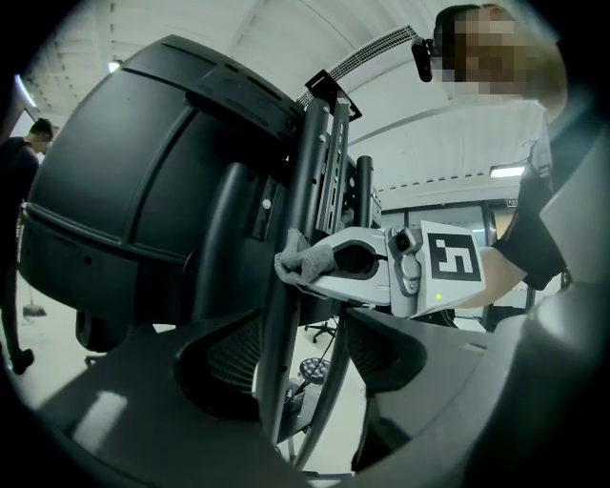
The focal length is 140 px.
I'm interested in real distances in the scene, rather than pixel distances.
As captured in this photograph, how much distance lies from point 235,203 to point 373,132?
183.4 cm

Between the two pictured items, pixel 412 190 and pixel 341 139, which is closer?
pixel 341 139

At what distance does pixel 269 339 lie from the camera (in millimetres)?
166

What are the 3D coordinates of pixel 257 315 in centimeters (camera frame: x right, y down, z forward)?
(-3.0, 4.8, 8.5)

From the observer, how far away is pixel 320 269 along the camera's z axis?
5.18 inches

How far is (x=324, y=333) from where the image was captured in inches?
89.05

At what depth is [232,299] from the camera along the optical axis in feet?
0.731

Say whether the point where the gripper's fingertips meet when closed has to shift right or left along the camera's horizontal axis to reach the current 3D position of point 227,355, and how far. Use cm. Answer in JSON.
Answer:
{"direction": "left", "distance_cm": 4.4}

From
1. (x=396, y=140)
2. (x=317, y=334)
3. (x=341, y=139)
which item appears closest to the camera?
(x=341, y=139)

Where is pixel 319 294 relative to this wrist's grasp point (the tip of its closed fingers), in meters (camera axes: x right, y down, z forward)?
(0.010, 0.006, 0.048)

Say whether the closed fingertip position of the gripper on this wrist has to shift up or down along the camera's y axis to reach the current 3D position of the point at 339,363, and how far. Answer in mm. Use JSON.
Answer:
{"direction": "down", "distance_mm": 234}

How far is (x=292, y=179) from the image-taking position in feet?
0.689

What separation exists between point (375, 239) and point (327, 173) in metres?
0.212

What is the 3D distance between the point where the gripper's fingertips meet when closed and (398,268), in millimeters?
100

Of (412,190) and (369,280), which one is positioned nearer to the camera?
(369,280)

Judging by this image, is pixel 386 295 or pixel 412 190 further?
pixel 412 190

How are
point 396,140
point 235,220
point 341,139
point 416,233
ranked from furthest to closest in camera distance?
point 396,140, point 341,139, point 235,220, point 416,233

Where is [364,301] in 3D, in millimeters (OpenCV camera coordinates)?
(61, 61, 134)

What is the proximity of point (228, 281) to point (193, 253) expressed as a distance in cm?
7.5

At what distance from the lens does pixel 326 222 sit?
0.975ft

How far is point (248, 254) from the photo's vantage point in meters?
0.246

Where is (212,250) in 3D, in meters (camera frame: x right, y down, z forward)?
(-0.149, 0.014, 0.211)

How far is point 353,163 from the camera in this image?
405mm

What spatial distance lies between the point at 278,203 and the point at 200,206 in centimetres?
14.6

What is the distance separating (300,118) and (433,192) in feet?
10.378

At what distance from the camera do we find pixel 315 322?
14.05 inches

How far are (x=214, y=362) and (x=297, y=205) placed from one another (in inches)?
7.24
